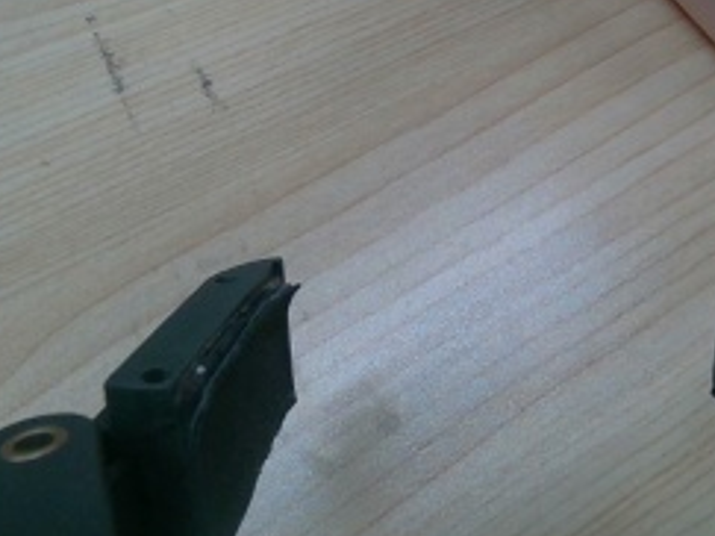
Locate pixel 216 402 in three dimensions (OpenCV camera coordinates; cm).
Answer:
(-1.6, 1.5, 7.5)

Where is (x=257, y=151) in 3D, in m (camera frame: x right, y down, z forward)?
(-0.025, -0.030, 0.169)

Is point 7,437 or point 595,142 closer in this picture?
point 7,437

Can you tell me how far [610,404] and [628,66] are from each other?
9.2cm

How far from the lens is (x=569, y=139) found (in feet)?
0.525

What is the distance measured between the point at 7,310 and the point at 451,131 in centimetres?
11.5

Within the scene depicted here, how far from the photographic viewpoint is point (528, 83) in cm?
16.7

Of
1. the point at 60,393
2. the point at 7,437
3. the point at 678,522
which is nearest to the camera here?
the point at 7,437

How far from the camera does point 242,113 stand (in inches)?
6.82

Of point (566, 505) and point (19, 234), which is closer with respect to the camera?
point (566, 505)

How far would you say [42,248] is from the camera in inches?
6.52

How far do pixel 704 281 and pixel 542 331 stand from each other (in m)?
0.041

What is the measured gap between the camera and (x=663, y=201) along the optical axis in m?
0.151

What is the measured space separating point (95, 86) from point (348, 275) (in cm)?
8.9

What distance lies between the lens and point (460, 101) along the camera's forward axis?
0.167m

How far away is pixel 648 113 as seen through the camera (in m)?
0.160

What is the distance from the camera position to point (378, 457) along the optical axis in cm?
13.8

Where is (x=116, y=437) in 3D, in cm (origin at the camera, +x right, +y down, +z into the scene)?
(-2.5, 1.8, 7.0)

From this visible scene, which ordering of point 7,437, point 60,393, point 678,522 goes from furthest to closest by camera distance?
point 60,393, point 678,522, point 7,437

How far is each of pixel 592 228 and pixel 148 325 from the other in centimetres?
10.8

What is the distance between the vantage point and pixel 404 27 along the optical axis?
0.583 feet

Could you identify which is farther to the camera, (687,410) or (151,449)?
(687,410)

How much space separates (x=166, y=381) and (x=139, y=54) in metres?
0.140
